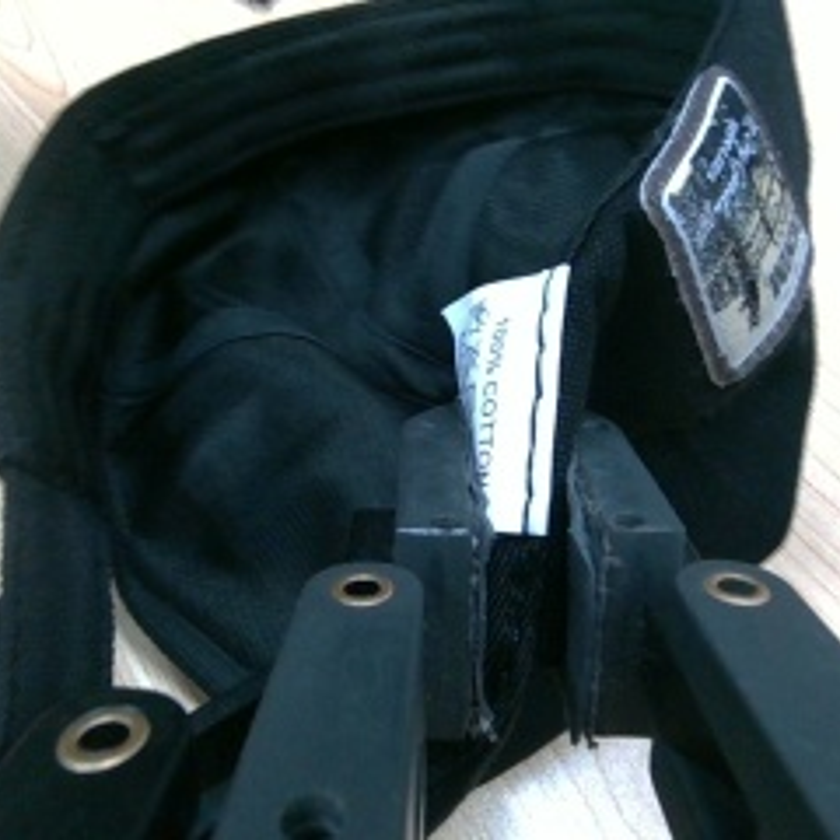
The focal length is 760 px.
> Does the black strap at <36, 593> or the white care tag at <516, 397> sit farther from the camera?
The farther one is the black strap.
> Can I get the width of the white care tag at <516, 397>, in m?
The white care tag at <516, 397>: about 0.012 m.
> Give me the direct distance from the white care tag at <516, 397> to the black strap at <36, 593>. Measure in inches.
My estimate is 4.1 in.
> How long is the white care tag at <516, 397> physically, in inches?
Around 1.2 in long.
